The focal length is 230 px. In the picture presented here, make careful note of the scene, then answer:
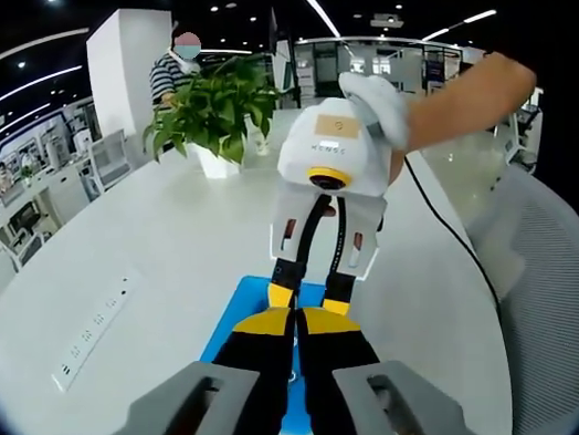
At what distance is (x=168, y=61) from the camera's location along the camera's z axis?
971mm

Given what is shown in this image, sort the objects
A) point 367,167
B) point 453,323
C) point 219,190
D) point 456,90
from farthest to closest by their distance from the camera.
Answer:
point 219,190
point 453,323
point 456,90
point 367,167

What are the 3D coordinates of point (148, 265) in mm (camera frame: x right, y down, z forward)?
(-271, 96, 386)

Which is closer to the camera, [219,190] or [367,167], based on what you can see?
[367,167]

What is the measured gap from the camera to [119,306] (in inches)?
11.86

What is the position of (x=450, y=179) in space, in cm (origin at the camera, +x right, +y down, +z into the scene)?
(179.1, -39.0, 213.1)

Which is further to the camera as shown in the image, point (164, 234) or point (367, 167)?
point (164, 234)

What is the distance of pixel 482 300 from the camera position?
232 mm

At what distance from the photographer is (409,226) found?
39.5 centimetres

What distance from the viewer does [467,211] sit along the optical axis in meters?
1.649

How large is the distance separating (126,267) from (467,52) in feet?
23.162

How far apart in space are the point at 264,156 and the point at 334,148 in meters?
0.708

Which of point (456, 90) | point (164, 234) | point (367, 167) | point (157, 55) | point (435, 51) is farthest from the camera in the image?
point (435, 51)

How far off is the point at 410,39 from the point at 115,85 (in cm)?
630.6

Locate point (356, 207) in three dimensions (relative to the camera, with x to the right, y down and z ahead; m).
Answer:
(0.052, -0.007, 0.175)

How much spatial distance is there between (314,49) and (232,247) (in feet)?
20.799

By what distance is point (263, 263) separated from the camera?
37.0cm

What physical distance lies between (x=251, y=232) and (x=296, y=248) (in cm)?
26.9

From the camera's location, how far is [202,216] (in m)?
0.511

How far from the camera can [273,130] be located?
1.125 metres

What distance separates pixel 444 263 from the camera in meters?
0.307

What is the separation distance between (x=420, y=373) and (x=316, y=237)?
0.281 metres

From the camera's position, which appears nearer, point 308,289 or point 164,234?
point 308,289
